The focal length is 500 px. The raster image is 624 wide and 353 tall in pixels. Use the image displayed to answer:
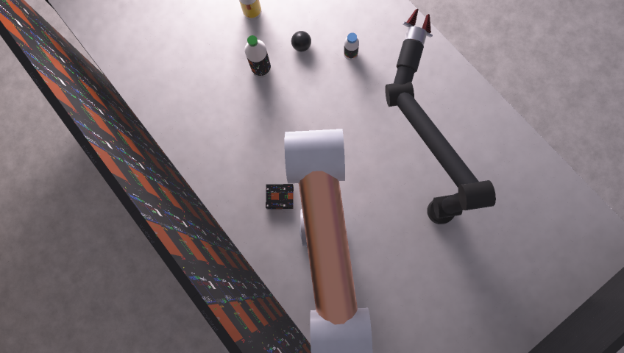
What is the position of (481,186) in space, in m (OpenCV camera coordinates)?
(0.385, 0.023, 1.130)

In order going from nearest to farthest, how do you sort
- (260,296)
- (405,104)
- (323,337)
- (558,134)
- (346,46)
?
1. (323,337)
2. (405,104)
3. (346,46)
4. (260,296)
5. (558,134)

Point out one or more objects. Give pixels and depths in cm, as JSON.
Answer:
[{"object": "bottle", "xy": [257, 56], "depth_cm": 151.2}, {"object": "box", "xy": [279, 196], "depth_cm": 153.1}, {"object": "ball", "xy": [301, 41], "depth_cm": 160.4}]

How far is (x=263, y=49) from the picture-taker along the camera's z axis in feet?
4.954

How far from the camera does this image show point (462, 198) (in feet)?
3.781

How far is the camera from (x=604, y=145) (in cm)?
243.6

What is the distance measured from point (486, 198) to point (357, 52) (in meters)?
0.714

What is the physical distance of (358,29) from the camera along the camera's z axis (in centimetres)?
167.4

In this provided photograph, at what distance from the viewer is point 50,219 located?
2.465m

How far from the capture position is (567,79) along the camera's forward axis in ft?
8.261

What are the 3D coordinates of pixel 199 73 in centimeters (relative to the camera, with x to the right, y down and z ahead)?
(-37.4, -34.3, 166.1)

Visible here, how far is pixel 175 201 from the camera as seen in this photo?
5.218 ft

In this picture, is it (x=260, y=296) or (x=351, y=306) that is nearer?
(x=351, y=306)

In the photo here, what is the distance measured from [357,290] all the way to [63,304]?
1.612 meters

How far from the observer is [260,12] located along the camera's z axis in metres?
1.684

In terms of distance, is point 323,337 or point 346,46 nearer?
point 323,337

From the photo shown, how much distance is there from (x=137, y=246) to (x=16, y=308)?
633mm

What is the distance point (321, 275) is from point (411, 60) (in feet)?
2.233
